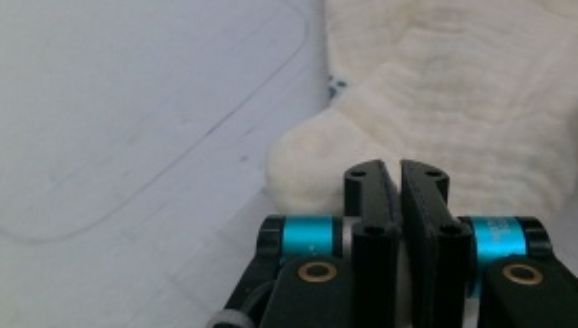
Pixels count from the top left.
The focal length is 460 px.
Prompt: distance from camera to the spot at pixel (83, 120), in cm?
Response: approximately 18.4 cm

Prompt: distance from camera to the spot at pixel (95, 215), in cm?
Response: approximately 15.8 cm

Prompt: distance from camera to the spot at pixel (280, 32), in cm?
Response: approximately 20.3 cm

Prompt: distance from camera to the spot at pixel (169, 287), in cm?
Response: approximately 14.0 cm

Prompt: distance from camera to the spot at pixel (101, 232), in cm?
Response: approximately 15.4 cm

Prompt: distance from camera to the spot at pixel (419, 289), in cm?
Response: approximately 8.1 cm

